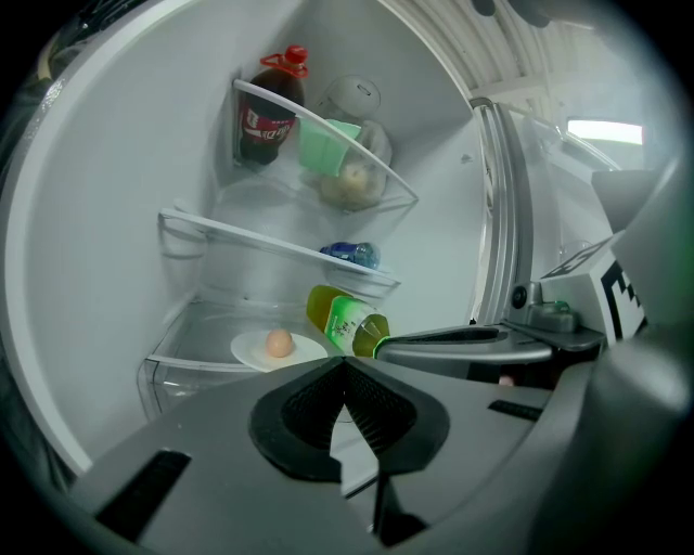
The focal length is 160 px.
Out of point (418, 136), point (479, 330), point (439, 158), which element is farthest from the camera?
point (418, 136)

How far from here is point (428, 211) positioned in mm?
320

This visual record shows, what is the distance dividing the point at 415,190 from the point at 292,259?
39.3 cm

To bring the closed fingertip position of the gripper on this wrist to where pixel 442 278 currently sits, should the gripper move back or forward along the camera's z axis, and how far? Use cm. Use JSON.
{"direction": "forward", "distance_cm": 17.0}

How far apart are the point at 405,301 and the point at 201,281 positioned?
500mm

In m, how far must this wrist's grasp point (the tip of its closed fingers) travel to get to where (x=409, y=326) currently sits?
0.245

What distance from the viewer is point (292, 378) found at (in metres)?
0.075

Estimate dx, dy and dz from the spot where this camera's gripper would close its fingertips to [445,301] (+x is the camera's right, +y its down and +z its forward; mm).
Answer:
(173, -10, 158)

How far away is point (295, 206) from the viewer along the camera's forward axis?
0.463 m

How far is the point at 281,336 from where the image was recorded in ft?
0.751

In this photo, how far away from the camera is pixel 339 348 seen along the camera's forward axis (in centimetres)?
30.6

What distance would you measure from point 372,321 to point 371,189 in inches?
12.90

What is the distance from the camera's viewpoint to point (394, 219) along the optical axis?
0.393 meters

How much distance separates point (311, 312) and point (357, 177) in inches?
14.69

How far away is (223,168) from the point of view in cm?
28.5

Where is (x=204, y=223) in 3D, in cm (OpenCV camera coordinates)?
(-15.1, -5.8, 13.8)

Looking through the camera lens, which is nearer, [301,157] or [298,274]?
[301,157]

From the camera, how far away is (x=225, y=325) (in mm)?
306

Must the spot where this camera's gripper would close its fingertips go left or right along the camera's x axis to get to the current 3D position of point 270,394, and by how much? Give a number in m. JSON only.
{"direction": "left", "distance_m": 0.040}

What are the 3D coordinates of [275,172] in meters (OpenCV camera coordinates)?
(-0.202, -0.308, 0.408)

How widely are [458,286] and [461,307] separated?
0.037 meters

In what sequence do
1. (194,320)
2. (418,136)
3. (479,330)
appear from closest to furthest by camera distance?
(479,330)
(194,320)
(418,136)

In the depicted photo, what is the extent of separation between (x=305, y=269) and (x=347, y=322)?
0.912ft

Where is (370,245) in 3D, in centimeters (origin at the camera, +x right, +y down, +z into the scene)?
(6.1, -8.0, 39.3)

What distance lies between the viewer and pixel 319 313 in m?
0.404

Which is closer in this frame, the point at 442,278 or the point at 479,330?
the point at 479,330

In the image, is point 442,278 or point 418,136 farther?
point 418,136
